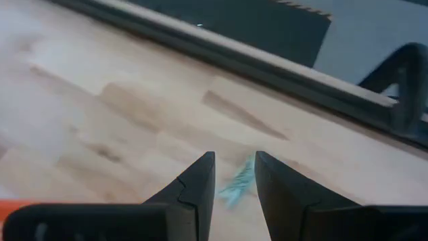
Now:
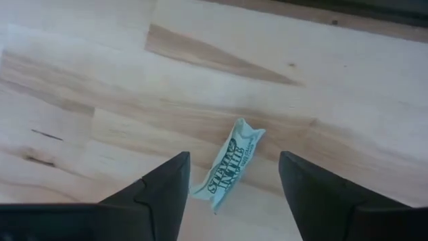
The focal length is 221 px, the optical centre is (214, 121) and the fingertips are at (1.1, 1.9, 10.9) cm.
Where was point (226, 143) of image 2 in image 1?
[242, 164]
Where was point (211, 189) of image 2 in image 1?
[230, 191]
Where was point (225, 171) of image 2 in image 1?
[239, 181]
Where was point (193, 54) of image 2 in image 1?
[230, 111]
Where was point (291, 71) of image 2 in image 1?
[286, 132]
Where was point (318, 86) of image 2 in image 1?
[300, 143]
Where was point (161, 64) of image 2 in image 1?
[210, 113]
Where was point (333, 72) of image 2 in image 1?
[309, 137]
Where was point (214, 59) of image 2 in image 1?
[243, 117]
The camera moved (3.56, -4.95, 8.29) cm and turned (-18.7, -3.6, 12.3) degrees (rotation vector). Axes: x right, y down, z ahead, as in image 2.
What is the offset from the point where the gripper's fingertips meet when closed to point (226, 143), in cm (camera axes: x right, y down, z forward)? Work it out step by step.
Match in image 1: (242, 164)
Lens distortion: small
With the camera's turn undone = (242, 164) rotated by (18.7, 3.6, -12.3) degrees = (257, 83)
Disparity in y = 83 − 143 = -60 px
Pixels from centre = 83 − 121 = -38 px
Depth = (focal length × move down − pixels from centre × move ahead) / disparity = (221 × (-4.95) − (-38) × 8.29) / (-60) = (-1093.95 − (-315.02)) / (-60) = -778.93 / (-60) = 13.0 cm
Right of the camera = (x − centre x) × depth / focal length = (226 − 214) × 13.0 / 221 = 0.7 cm
Down from the camera = (y − centre y) × depth / focal length = (143 − 121) × 13.0 / 221 = 1.3 cm
Offset = (right, down, depth) − fingertips = (0.7, 1.3, 13.0) − (1.1, 1.9, 10.9) = (-0.4, -0.6, 2.1) cm
Would closing now pinch that exact spot? no
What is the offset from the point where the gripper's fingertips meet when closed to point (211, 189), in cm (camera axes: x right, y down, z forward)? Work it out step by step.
Match in image 1: (230, 191)
Lens distortion: small
With the camera's turn undone = (230, 191) rotated by (18.7, 3.6, -12.3) degrees = (250, 111)
Disparity in y = 111 − 189 = -78 px
Pixels from centre = 111 − 121 = -10 px
Depth = (focal length × move down − pixels from centre × move ahead) / disparity = (221 × (-4.95) − (-10) × 8.29) / (-78) = (-1093.95 − (-82.9)) / (-78) = -1011.05 / (-78) = 13.0 cm
Right of the camera = (x − centre x) × depth / focal length = (211 − 214) × 13.0 / 221 = -0.2 cm
Down from the camera = (y − centre y) × depth / focal length = (189 − 121) × 13.0 / 221 = 4.0 cm
Offset = (right, down, depth) − fingertips = (-0.2, 4.0, 13.0) − (1.1, 1.9, 10.9) = (-1.3, 2.1, 2.1) cm
Would closing now pinch that exact spot? no
